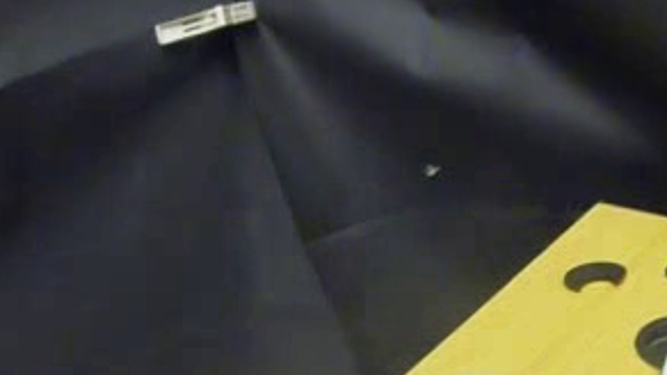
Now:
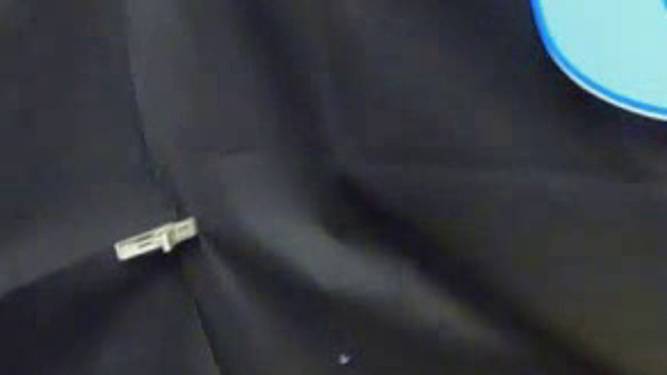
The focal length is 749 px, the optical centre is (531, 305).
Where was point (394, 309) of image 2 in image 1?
[504, 103]
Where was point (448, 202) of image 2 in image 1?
out of view
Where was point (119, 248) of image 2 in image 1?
[160, 30]
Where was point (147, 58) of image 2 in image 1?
out of view
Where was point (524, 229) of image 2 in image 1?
out of view
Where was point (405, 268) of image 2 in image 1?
[530, 50]
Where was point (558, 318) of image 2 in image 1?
out of view
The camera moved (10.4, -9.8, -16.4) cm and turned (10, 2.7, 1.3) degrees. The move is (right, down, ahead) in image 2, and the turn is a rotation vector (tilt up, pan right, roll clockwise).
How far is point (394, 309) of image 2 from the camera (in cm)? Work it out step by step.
In image 1: (504, 103)
Lens distortion: too large to triangulate
Estimated depth ≈ 86.0 cm
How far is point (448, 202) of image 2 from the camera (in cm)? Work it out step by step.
In image 1: out of view, so can't triangulate
Estimated depth ≈ 73.5 cm
